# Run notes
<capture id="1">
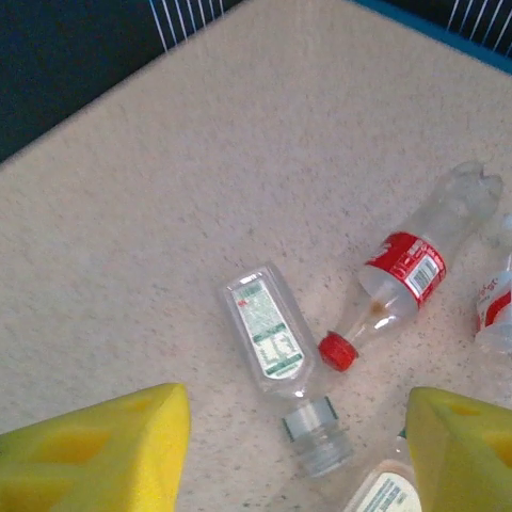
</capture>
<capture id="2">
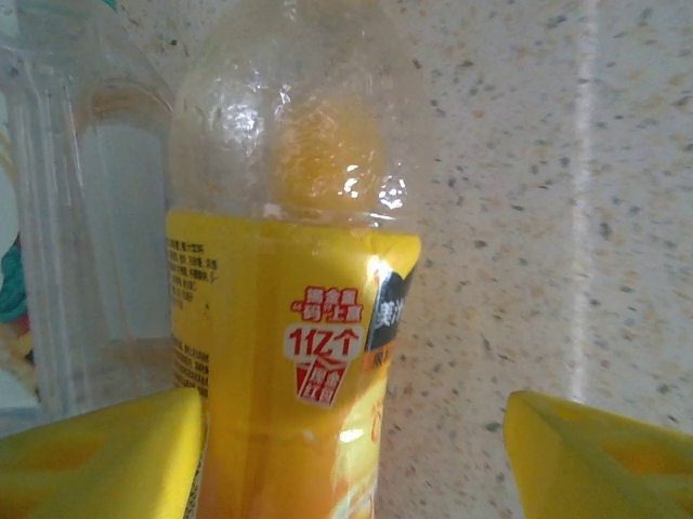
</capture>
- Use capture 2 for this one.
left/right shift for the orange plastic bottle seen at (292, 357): left 1.2 cm
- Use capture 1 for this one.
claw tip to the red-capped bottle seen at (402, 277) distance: 25.9 cm
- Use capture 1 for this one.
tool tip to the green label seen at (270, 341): 22.3 cm
